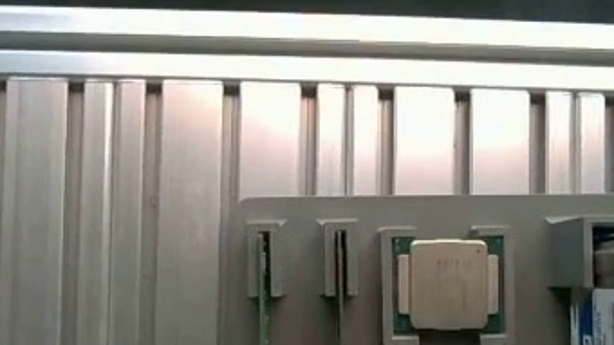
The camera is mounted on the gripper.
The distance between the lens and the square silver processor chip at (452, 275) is 34.4 cm.
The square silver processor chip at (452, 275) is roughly 3.9 cm across.
